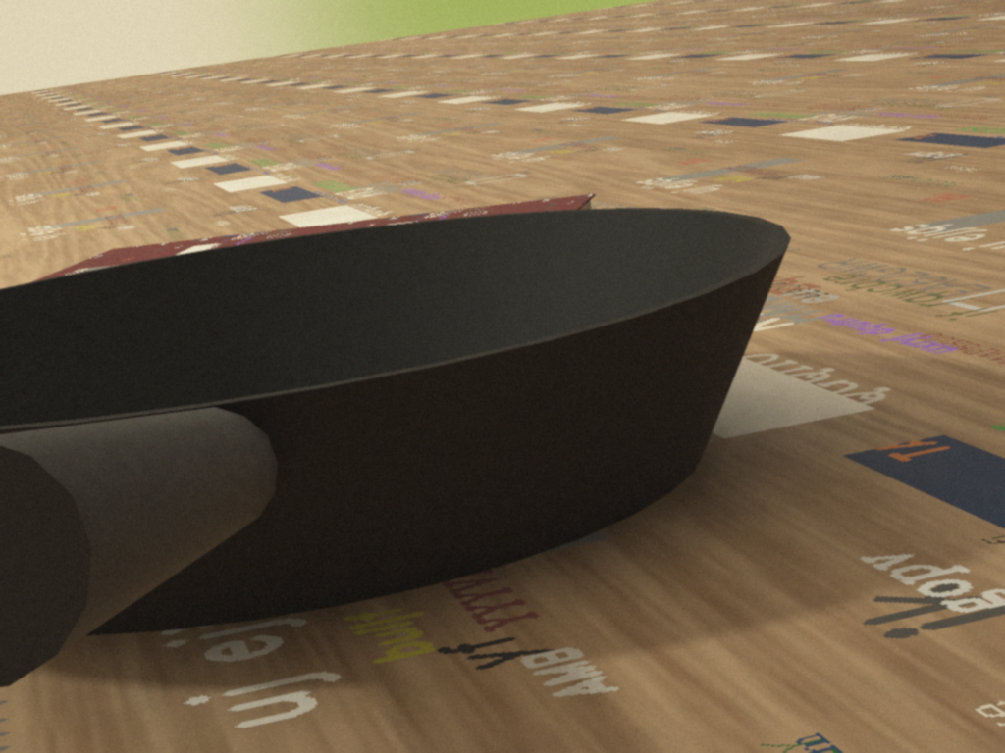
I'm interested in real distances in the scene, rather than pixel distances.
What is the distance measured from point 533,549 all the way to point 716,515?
38mm

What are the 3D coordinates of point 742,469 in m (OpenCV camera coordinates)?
(0.051, 0.020, 0.432)

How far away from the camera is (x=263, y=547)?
0.362 meters

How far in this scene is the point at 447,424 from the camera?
1.170 ft

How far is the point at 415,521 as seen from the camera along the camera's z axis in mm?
368

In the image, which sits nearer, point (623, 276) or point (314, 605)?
point (314, 605)

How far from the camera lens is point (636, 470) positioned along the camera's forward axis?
0.399 meters

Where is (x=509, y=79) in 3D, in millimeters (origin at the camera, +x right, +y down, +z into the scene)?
(8, -324, 2228)

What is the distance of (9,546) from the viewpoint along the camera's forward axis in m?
0.175

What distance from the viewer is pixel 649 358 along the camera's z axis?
380mm

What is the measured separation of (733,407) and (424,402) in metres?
0.156

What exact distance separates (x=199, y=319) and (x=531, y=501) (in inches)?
8.16

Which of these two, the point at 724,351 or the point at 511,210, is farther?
the point at 511,210

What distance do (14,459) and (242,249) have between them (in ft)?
1.313

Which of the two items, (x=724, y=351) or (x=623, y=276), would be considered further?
(x=623, y=276)

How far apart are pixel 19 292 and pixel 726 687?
300mm

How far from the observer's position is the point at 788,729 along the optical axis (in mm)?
286

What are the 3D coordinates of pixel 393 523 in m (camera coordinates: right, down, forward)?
(-0.020, 0.026, 0.366)

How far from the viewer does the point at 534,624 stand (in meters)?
0.348

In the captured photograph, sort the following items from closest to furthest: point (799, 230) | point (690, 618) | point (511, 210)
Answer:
point (690, 618), point (799, 230), point (511, 210)

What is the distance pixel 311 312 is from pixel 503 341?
0.058m

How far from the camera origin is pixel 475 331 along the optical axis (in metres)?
0.550

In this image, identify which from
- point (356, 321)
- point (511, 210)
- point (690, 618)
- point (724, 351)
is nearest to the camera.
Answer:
point (690, 618)
